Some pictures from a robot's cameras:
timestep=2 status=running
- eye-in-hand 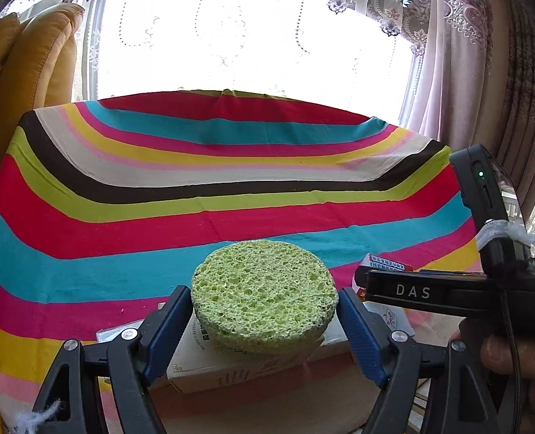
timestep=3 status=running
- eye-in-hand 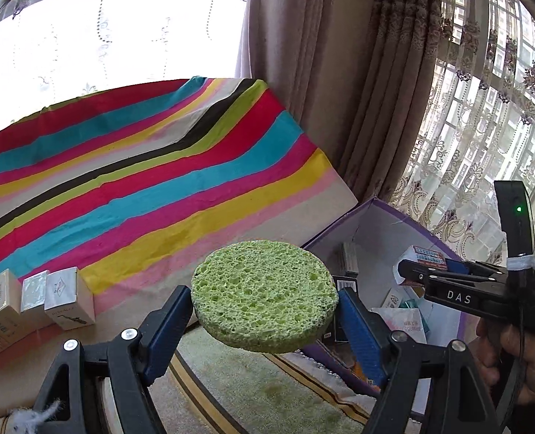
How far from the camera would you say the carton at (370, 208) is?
398 millimetres.
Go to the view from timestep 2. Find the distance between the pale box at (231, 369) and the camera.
101 millimetres.
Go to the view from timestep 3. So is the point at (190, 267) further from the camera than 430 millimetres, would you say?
No.
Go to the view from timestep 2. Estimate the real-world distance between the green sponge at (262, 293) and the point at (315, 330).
31 millimetres.
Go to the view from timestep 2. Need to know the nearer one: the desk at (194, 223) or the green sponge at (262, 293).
The green sponge.
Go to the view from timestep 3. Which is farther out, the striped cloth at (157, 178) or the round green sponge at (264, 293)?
The striped cloth.
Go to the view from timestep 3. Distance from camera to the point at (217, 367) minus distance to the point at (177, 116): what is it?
-387 millimetres.
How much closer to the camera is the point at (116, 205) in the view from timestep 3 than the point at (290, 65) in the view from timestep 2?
239 millimetres.
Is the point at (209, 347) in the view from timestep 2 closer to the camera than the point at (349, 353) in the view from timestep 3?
Yes.
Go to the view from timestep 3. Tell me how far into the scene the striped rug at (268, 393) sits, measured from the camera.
110 millimetres.
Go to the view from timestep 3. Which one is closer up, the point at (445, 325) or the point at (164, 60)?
The point at (445, 325).
